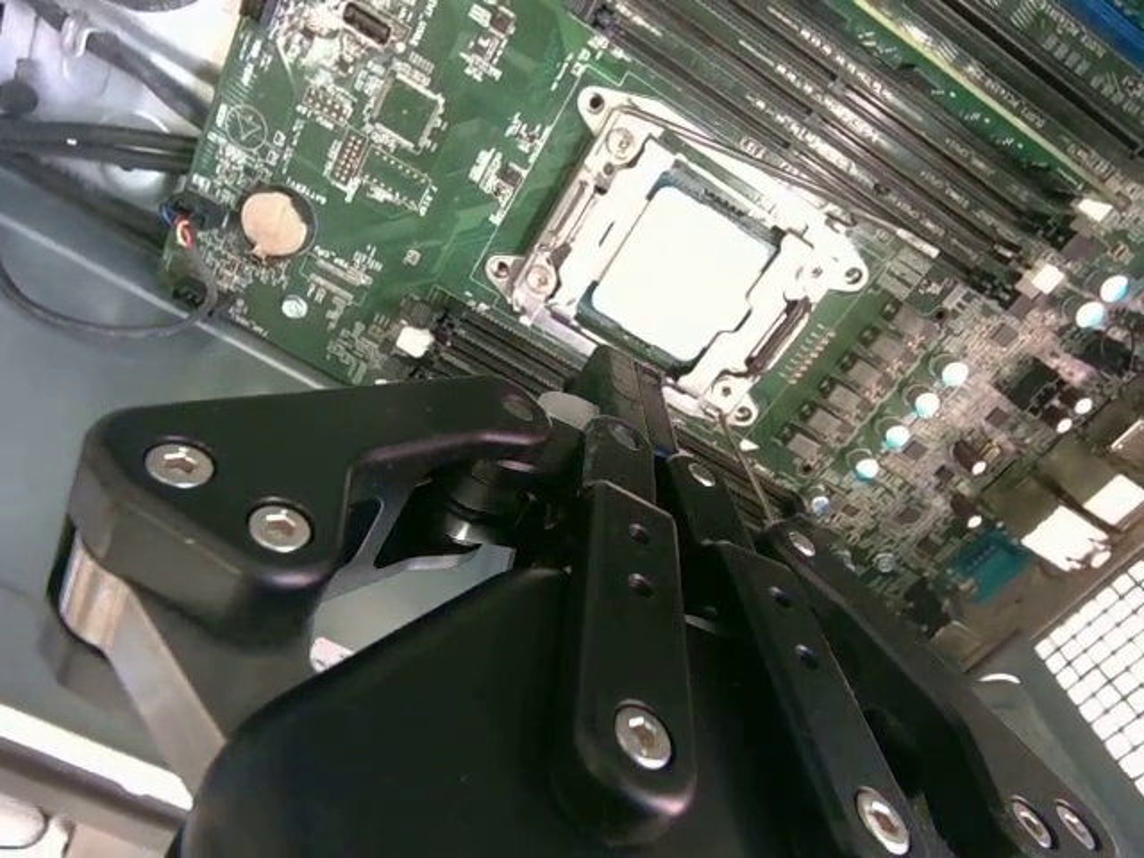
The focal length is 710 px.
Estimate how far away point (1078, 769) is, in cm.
20.5
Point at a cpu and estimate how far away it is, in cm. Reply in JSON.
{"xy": [689, 267], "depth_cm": 21.5}
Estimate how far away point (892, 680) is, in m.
0.096
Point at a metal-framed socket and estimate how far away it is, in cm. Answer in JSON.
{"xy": [535, 267], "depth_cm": 22.0}
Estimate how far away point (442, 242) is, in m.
0.223
